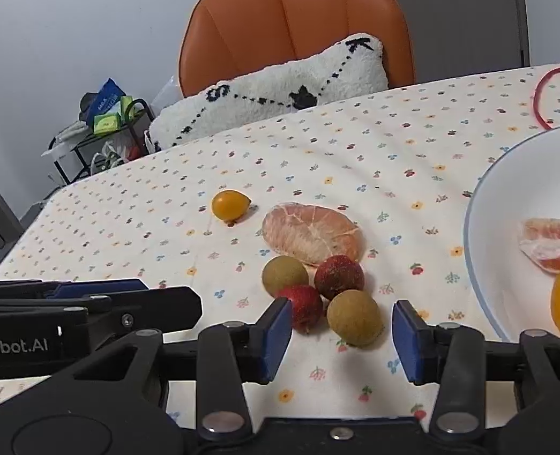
<question>pixel [13, 187] or pixel [436, 293] nearer to camera
A: pixel [436, 293]
B: pixel [13, 187]</question>
<answer>A</answer>
<question>What's the z-distance of pixel [525, 59] from the camera?
A: 1.49 m
B: 3.10 m</question>
<answer>A</answer>
<question>How far is it from pixel [264, 330] over to pixel [436, 293]?
A: 0.05 m
B: 0.12 m
C: 0.20 m
D: 0.08 m</question>
<answer>B</answer>
<question>Please tell me the depth of pixel [264, 330] as seen from the camera.
A: 0.10 m
B: 0.06 m
C: 0.20 m</question>
<answer>A</answer>
<question>I'd like to know the distance between pixel [471, 69] and pixel [237, 66].
A: 1.30 m
B: 2.49 m</question>
<answer>A</answer>
